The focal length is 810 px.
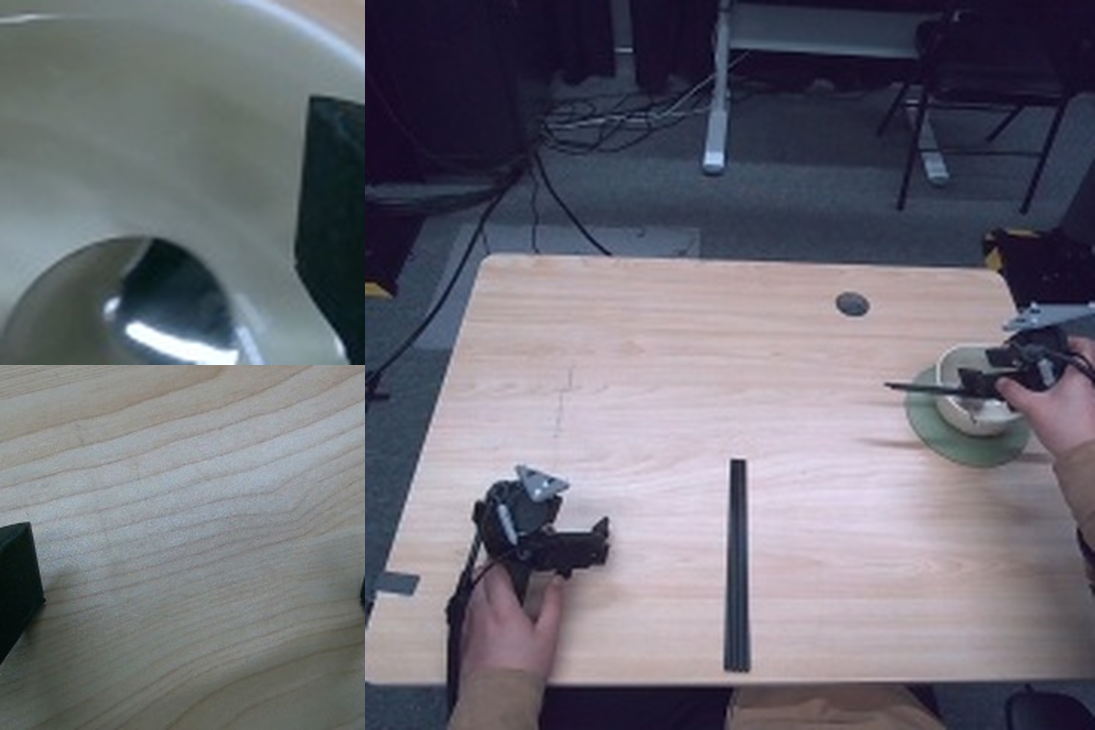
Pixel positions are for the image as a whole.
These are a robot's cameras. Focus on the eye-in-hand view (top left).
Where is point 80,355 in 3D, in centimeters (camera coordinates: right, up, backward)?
(-1.8, -3.0, -14.3)

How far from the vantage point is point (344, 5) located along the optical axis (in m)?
0.223

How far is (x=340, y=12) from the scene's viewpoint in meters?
0.222

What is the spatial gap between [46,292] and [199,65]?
4.9 cm

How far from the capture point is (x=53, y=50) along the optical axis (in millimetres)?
133

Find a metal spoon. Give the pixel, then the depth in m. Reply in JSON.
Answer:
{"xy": [143, 333], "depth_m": 0.148}

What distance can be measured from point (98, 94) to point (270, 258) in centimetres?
4.5

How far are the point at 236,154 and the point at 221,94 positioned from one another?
13mm

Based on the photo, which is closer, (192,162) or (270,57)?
(270,57)

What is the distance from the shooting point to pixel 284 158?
0.475ft

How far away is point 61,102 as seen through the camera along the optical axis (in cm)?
14.2

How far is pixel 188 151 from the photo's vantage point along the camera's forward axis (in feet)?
0.500

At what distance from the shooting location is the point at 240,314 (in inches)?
6.35

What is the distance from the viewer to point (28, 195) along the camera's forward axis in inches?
6.00

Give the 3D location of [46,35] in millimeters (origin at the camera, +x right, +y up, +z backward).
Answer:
(-22, 24, -130)

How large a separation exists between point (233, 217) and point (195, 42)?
39mm
